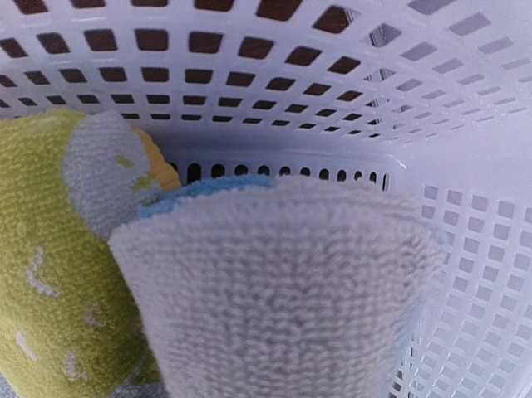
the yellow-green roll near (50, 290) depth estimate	4.4 cm
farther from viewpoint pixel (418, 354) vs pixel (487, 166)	pixel (418, 354)
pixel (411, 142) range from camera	12.2 cm
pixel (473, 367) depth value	10.3 cm
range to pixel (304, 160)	12.7 cm
